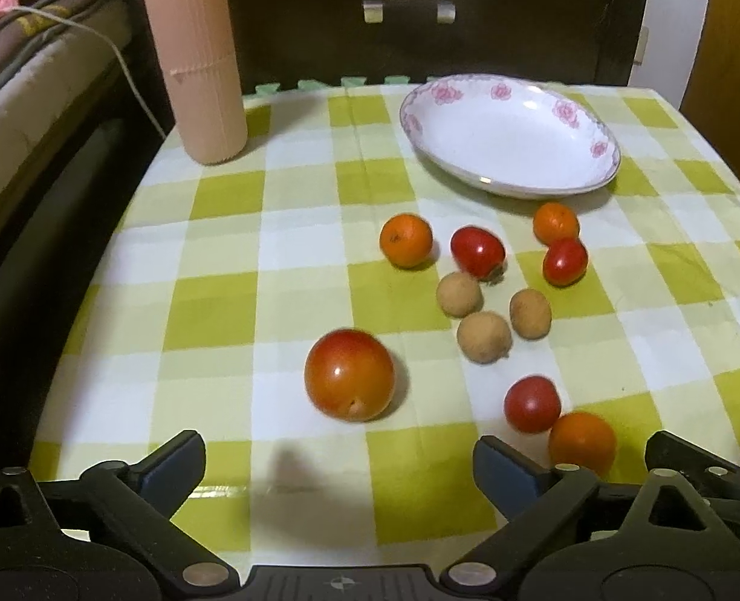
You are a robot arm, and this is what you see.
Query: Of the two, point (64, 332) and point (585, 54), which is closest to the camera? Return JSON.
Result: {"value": "point (64, 332)"}
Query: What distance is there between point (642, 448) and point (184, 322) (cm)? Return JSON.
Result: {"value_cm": 27.4}
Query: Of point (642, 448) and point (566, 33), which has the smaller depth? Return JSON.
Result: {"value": "point (642, 448)"}
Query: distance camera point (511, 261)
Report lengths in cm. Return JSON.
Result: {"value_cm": 29.0}
